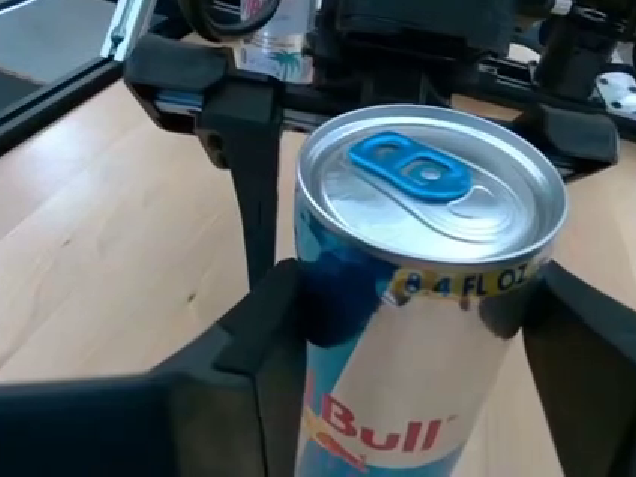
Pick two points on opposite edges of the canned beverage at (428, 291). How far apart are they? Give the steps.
Physical size ≈ 4.1 cm
Edges: (305, 291), (531, 291)
Apparent size = 531 - 305 = 226 px
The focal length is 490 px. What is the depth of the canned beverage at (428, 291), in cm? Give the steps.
Depth = focal length * physical size / apparent size = 490 * 4.1 / 226 = 8.9 cm
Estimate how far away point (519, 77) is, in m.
0.469
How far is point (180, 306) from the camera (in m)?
0.217
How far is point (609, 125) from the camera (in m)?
0.186
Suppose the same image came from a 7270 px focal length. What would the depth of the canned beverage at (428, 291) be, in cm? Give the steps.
Depth = focal length * physical size / apparent size = 7270 * 4.1 / 226 = 131.9 cm
